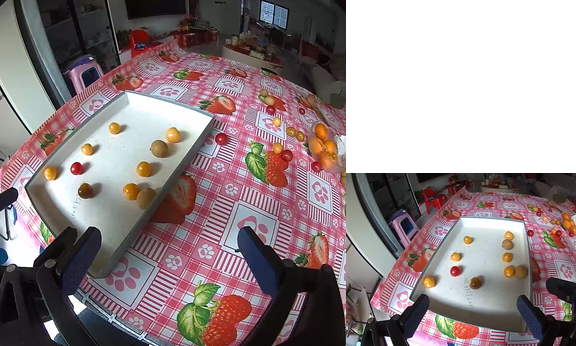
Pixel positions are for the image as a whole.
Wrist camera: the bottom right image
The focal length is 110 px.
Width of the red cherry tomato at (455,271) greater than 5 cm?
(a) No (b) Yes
(a)
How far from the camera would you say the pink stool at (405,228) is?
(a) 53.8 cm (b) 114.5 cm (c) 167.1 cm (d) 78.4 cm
(b)
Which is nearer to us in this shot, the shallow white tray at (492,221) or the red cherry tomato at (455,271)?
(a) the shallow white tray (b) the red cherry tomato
(b)
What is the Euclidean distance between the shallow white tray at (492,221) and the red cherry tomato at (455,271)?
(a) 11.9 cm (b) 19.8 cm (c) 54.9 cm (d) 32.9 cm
(b)
